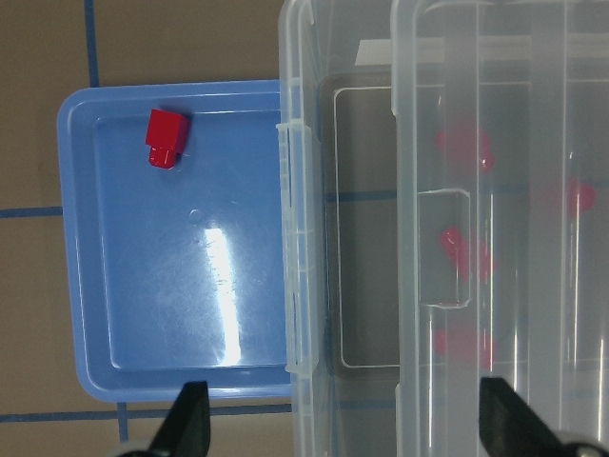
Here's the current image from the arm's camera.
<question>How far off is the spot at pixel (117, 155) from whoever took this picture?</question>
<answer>Roughly 19.1 inches.</answer>
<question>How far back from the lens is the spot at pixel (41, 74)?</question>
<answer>Roughly 18.9 inches.</answer>
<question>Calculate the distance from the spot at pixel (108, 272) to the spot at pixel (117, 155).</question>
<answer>Roughly 5.1 inches.</answer>
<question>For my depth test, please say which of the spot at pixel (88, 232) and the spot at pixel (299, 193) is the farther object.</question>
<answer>The spot at pixel (88, 232).</answer>
